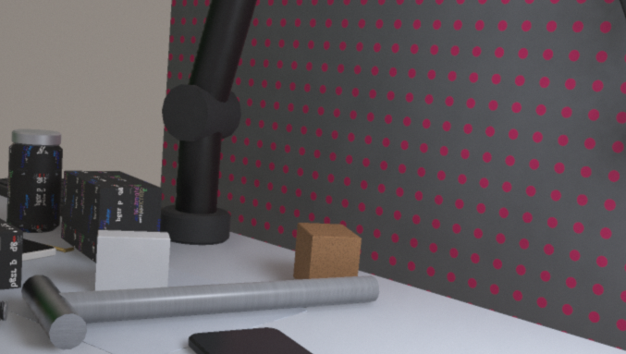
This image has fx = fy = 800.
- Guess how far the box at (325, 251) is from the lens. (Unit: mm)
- The camera is 769 millimetres from the box at (325, 251).
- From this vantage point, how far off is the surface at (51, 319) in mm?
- It's 566 millimetres away.
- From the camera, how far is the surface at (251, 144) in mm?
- 1282 millimetres.
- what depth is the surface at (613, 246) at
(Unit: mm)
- Somewhere near 878 millimetres.
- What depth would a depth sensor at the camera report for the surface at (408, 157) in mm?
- Approximately 1067 millimetres.
